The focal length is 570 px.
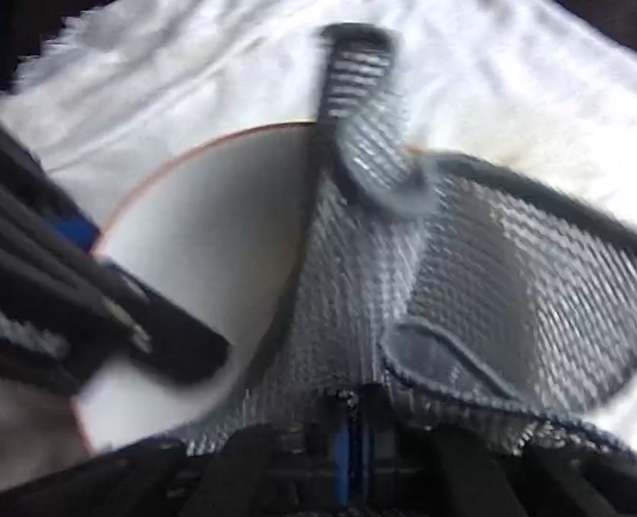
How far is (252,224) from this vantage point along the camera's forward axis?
0.488 ft

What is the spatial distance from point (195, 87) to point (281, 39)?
46 millimetres

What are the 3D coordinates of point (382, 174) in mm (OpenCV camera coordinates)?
(14, -18, 122)

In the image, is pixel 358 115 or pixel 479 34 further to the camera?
pixel 479 34

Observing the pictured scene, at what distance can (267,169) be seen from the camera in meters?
0.14

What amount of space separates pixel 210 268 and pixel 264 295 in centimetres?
1.6

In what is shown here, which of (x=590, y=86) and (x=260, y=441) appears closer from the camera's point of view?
(x=260, y=441)

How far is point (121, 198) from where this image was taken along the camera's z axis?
0.753 ft

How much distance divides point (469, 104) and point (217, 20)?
124mm

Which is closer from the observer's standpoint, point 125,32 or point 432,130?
point 432,130

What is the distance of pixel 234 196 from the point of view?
146 mm

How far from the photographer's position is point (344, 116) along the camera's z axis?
122mm

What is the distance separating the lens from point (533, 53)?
247mm

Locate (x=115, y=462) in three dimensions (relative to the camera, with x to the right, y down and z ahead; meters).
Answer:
(-0.031, 0.031, 0.081)

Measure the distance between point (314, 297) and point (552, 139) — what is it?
151 mm

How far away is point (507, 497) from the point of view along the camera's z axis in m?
0.07

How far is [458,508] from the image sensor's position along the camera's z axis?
6.8 centimetres

